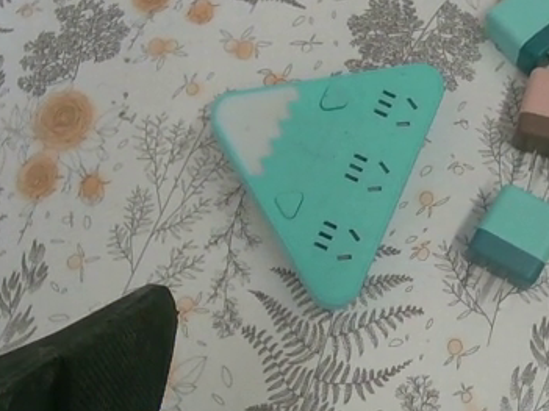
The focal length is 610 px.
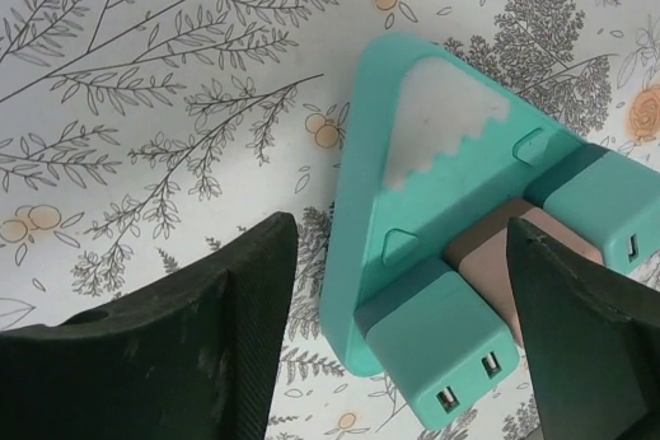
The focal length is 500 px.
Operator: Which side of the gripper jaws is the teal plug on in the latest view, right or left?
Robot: Right.
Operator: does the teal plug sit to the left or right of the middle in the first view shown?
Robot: Right.
